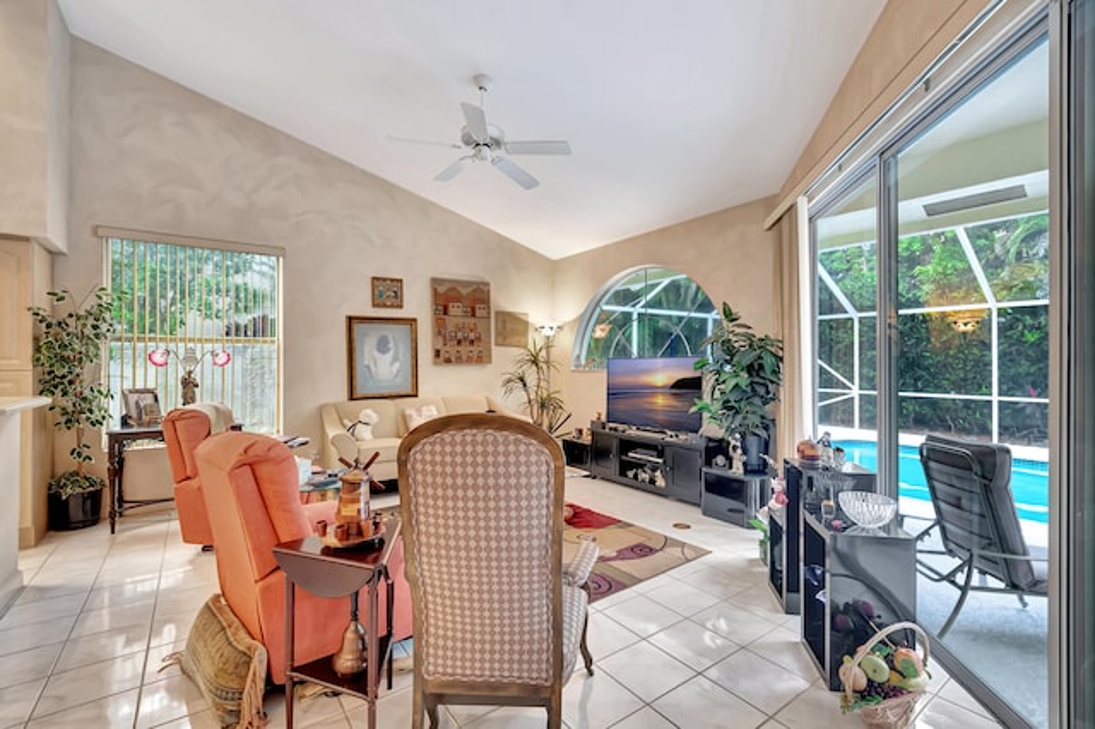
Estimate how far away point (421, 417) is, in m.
5.637
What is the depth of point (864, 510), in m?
2.049
